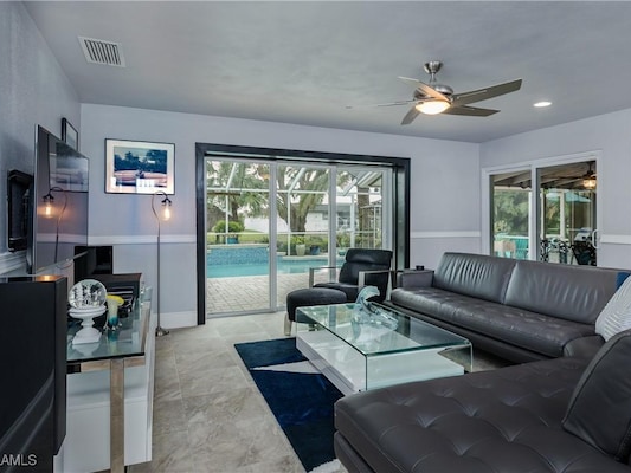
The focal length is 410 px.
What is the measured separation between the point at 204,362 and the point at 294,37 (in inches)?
104

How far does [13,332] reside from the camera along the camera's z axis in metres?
1.30

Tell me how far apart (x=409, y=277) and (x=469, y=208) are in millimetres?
2432

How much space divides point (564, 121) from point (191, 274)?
4.88 m

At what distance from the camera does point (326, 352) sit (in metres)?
2.87

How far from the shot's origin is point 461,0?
7.37ft

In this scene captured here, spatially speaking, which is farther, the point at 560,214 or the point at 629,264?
the point at 560,214

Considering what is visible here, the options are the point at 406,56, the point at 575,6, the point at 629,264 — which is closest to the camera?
the point at 575,6

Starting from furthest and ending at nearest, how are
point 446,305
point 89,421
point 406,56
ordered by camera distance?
point 446,305
point 406,56
point 89,421

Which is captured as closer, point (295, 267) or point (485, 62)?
point (485, 62)

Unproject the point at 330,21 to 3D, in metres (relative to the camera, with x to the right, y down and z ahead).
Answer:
(0.10, -1.33, 2.52)

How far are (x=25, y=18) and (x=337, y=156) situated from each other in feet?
11.7

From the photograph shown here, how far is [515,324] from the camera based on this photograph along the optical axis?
2.90 metres

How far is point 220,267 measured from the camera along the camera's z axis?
5251 millimetres

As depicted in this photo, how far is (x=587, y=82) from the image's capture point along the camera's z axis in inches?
137

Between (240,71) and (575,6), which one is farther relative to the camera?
(240,71)

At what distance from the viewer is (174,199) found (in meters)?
4.76

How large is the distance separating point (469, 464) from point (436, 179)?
531 cm

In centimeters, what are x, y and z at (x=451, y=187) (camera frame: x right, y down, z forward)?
(212, -76, 619)

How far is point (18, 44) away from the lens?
93.0 inches

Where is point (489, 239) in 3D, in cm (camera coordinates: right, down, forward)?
(275, 5, 626)

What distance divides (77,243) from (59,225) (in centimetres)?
66

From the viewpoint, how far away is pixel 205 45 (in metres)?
2.91
